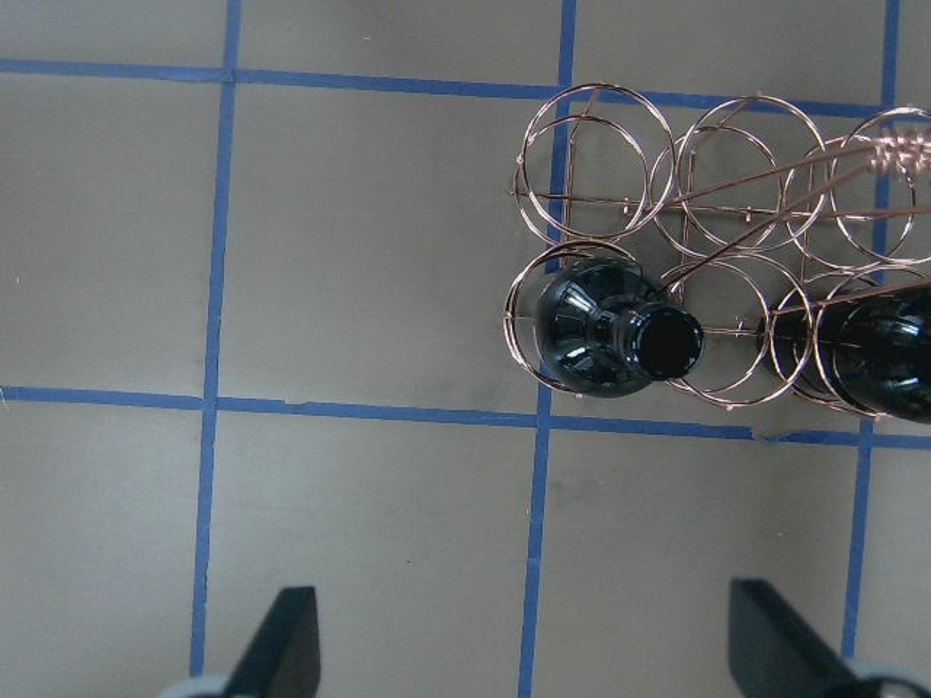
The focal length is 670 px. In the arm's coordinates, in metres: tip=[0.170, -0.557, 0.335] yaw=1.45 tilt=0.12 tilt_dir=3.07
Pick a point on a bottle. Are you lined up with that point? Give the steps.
Bottle: pixel (613, 335)
Going straight down, the gripper lands at: (490, 441)
Gap right in the image ≈ 0.047 m
Gap up in the image ≈ 0.067 m
Image right, in the arm's axes = (cos(yaw), sin(yaw)) = (cos(1.45), sin(1.45)) = (0.121, 0.993)
Image up, in the arm's axes = (-sin(yaw), cos(yaw)) = (-0.993, 0.121)
Move = gap right * image right + gap up * image up = 0.047 * (0.121, 0.993) + 0.067 * (-0.993, 0.121) = (-0.061, 0.055) m
New position = tip + move = (0.170, -0.557) + (-0.061, 0.055) = (0.109, -0.502) m
Length of the move = sqrt((-0.061)^2 + 0.055^2) = 0.082 m
Lined up (within 0.02 m)? 0.082 >= 0.02, so no
